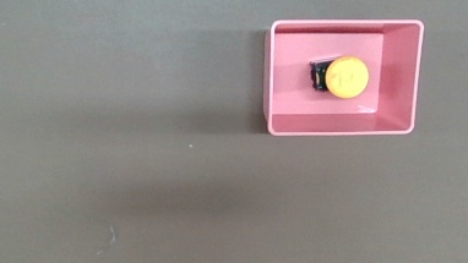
the pink box located at 297,109 distance from the yellow button located at 348,72 (m):
0.097
width across the yellow button (m):
0.038
viewer distance to the pink box (m):
0.524
